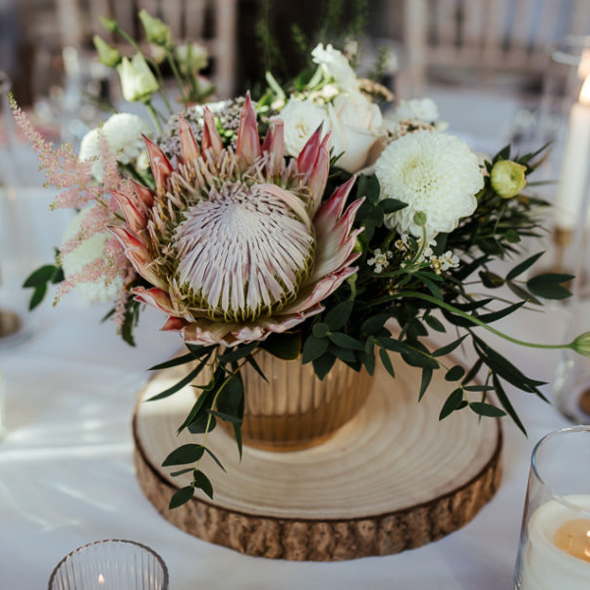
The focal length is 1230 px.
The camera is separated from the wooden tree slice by 1005 millimetres.
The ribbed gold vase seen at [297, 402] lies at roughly 998 millimetres from the camera.
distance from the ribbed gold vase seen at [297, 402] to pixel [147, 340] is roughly 287 millimetres
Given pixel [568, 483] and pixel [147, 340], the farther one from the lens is pixel [147, 340].
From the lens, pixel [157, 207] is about 908 millimetres away.
